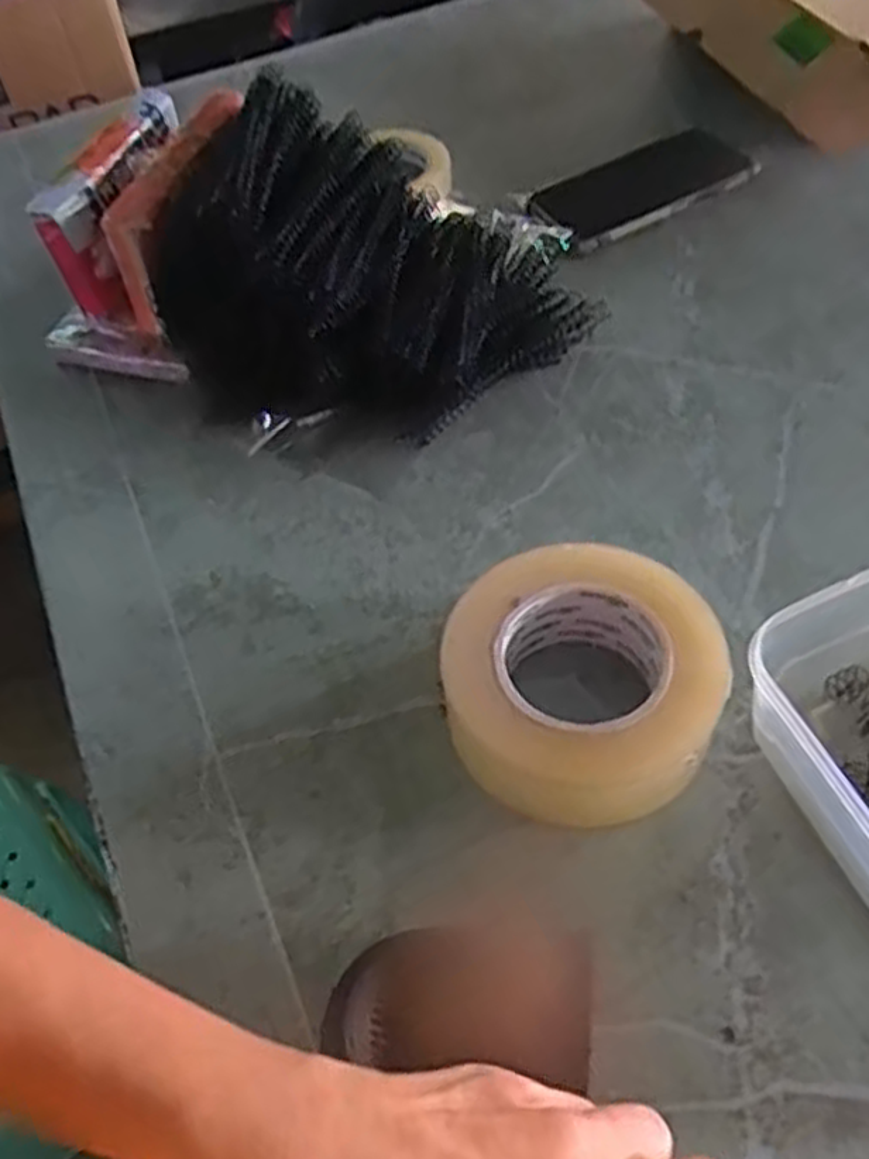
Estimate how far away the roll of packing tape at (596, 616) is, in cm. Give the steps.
Edges: (438, 673), (733, 673)
Real size across the line of sight ~ 14.4 cm
Size in pixels = 733 - 438 = 295 px
Focal length ~ 930 px
Depth = focal length * real size / size in pixels = 930 * 14.4 / 295 = 45.4 cm
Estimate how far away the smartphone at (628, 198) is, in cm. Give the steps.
Edges: (546, 225), (732, 146)
Real size across the line of sight ~ 16.5 cm
Size in pixels = sqrt((732 - 546)**2 + (225 - 146)**2) = 202 px
Depth = focal length * real size / size in pixels = 930 * 16.5 / 202 = 76.0 cm
